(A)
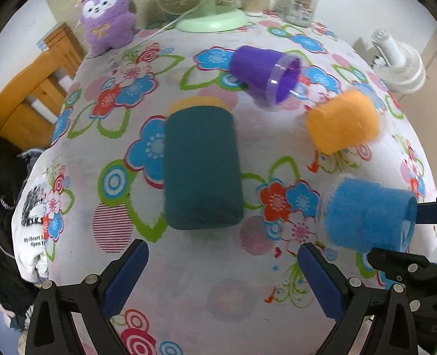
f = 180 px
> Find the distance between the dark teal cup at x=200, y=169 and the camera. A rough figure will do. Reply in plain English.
Depth: 0.13 m.
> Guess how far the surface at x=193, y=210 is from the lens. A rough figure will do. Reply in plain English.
About 0.13 m.
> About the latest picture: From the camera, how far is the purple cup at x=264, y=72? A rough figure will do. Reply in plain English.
Approximately 0.17 m.
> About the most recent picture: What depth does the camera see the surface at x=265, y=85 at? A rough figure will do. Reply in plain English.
0.18 m.
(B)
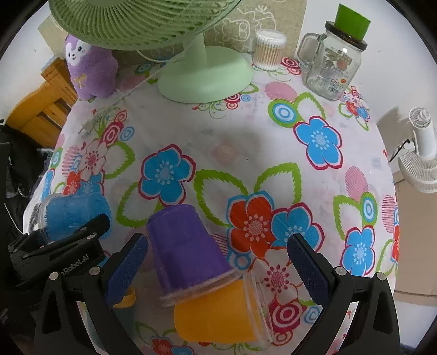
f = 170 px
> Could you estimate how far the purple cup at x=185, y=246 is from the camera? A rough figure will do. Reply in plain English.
I'd say 0.13 m.
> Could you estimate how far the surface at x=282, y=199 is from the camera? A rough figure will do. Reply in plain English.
0.19 m from the camera.
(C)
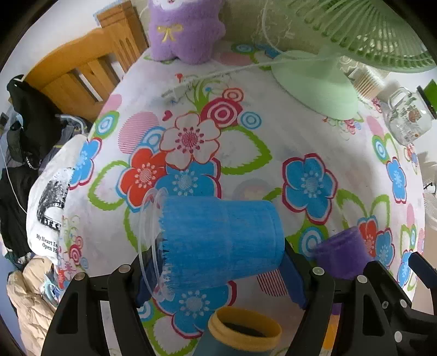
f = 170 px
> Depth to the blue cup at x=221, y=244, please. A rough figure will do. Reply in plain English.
Its depth is about 0.08 m.
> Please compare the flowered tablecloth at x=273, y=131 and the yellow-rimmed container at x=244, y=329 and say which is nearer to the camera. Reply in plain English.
The yellow-rimmed container is closer.
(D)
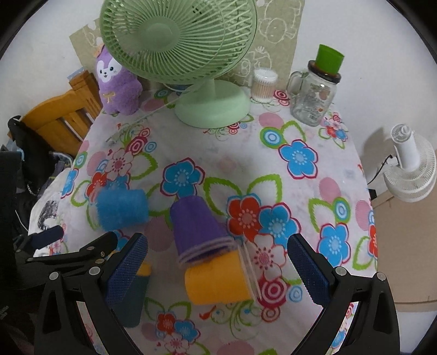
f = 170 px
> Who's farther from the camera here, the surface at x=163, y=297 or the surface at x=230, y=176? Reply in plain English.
I think the surface at x=230, y=176.
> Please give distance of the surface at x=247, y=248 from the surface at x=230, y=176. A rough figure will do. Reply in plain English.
Roughly 0.12 m in a straight line.
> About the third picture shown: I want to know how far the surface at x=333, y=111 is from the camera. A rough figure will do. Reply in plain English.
Estimated at 0.19 m.
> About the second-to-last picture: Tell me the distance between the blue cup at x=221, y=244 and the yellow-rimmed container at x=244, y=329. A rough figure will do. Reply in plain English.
Just about 0.10 m.
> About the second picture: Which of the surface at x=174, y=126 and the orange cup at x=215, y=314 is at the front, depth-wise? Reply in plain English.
The orange cup at x=215, y=314, it seems.
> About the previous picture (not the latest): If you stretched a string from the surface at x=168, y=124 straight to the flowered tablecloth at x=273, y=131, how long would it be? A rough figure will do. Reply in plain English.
Close to 0.13 m.
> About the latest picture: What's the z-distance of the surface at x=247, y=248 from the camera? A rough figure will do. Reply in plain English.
Roughly 0.23 m from the viewpoint.
